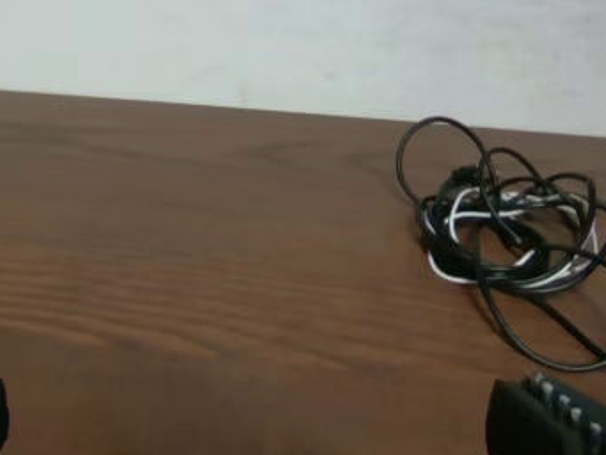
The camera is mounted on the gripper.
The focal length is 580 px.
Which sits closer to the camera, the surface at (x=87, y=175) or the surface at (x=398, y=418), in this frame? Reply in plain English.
The surface at (x=87, y=175) and the surface at (x=398, y=418) differ in depth, and the closer of them is the surface at (x=398, y=418).
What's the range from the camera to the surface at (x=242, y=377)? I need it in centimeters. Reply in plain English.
Along the camera's viewing axis, the surface at (x=242, y=377) is 31.2 cm out.
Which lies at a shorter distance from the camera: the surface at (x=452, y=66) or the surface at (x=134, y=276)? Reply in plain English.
Of the surface at (x=452, y=66) and the surface at (x=134, y=276), the shallower in depth is the surface at (x=134, y=276).
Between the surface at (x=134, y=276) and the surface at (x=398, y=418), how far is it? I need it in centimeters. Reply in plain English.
Going straight from the surface at (x=398, y=418) to the surface at (x=134, y=276) covers 18.4 cm.
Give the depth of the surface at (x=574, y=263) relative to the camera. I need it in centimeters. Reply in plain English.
From the lens, the surface at (x=574, y=263) is about 41.1 cm away.
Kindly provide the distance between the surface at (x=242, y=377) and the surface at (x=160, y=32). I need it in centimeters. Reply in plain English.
The estimated distance from the surface at (x=160, y=32) to the surface at (x=242, y=377) is 39.3 cm.
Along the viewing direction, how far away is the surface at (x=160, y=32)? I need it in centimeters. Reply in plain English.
From the lens, the surface at (x=160, y=32) is about 56.7 cm away.
